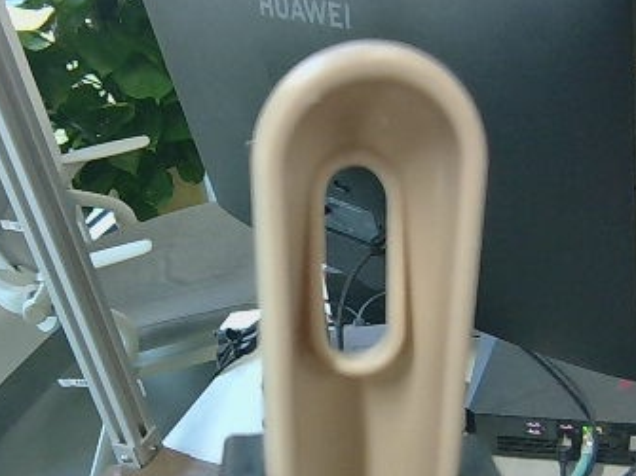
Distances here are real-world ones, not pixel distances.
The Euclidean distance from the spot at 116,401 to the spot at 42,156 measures 23.9 centimetres.
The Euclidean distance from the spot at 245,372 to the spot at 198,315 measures 99.8 centimetres.
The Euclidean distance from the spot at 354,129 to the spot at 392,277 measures 2.6 centimetres.
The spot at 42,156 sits 71.4 centimetres from the camera.
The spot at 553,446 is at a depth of 83.5 centimetres.
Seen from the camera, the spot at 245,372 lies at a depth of 107.0 centimetres.
